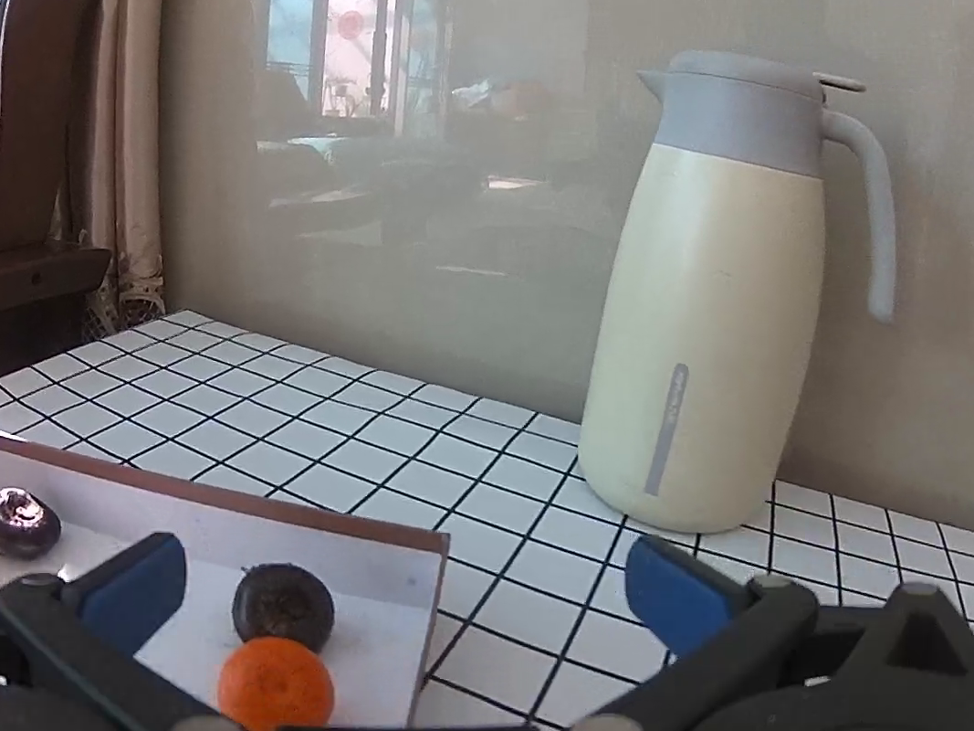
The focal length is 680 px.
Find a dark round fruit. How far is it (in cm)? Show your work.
Pixel: (276, 601)
Edges: (233, 598), (334, 612)
Apparent size = √((334 - 233)² + (612 - 598)²) = 102 px
Physical size ≈ 4.2 cm
Distance = focal length × physical size / apparent size = 680 × 4.2 / 102 = 28.0 cm
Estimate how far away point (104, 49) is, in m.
0.592
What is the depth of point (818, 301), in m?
0.335
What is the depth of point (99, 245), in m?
0.669
